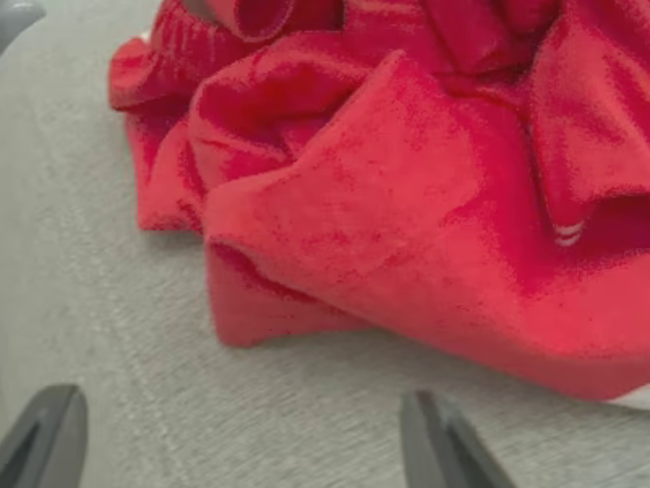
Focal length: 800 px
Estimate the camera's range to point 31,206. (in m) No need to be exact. 0.31
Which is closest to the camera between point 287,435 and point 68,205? point 287,435
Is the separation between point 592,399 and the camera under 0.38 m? Yes.
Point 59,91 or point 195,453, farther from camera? point 59,91
